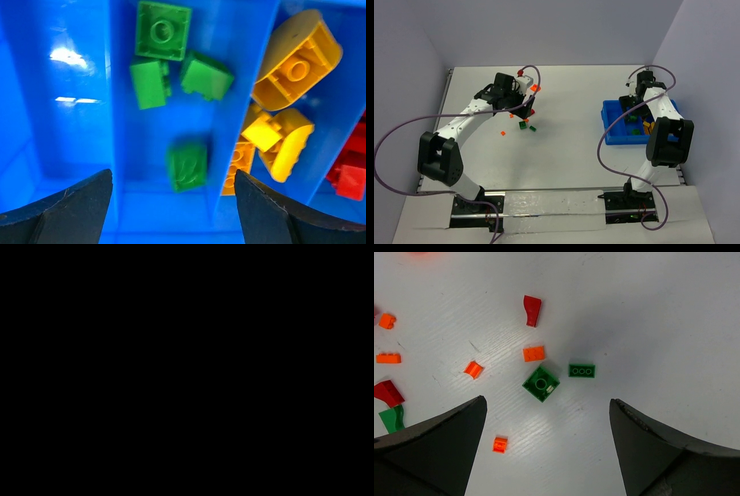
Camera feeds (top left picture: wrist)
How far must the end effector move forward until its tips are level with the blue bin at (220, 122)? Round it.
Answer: Approx. 6 centimetres
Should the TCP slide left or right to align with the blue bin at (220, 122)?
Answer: Right
